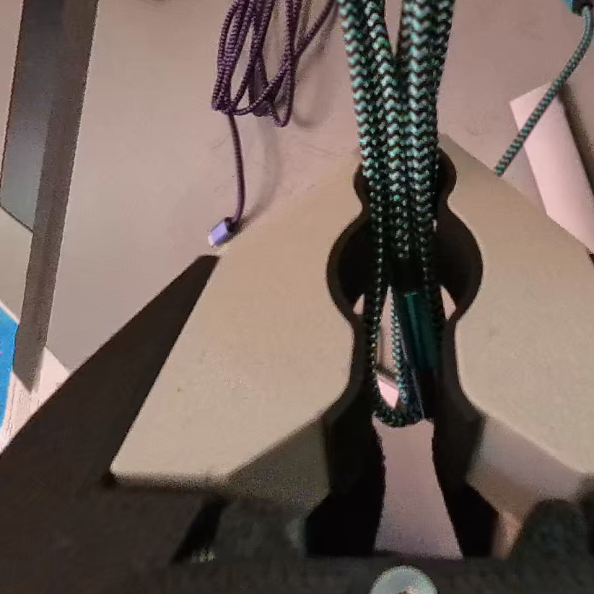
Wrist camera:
1. Say how much deeper the white flat block at pixel (558, 169) sits than the spot at (29, 543). Report lengths in centimetres. Digits only.
14.2
2. camera to the spot at (198, 407) longer than camera to the spot at (2, 374)?
No
3. Estimate the camera's range to the spot at (297, 424). Report lengths in centimetres. Digits only.
7.2
4. Is the spot at (460, 159) farther from the camera than the spot at (133, 528)?
Yes
5. What's the distance from my viewpoint to the spot at (541, 484)? Report lengths in centimetres. Digits only.
6.5
6. Determine the distance from the white flat block at pixel (558, 169) to the spot at (29, 543). Report lengths in centimetres. Digits only.
20.5
